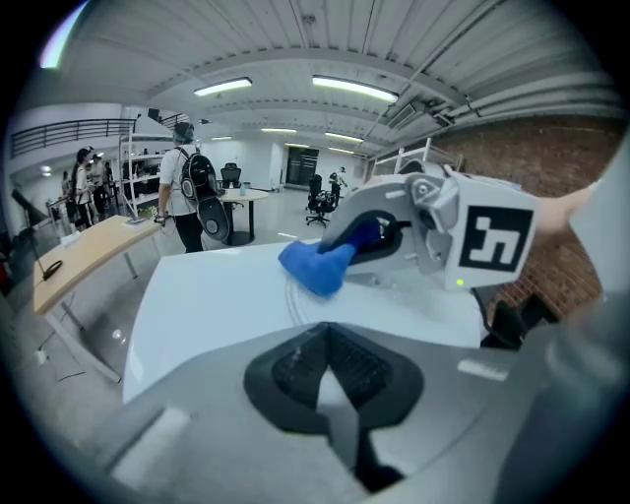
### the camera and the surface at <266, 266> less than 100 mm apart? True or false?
False.

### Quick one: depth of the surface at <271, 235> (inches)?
The camera is 99.2 in from the surface at <271, 235>.

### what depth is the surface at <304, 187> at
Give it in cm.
It's 510.5 cm away.

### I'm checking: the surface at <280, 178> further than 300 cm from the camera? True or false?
True.

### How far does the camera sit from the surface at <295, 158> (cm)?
Roughly 471.7 cm from the viewpoint.

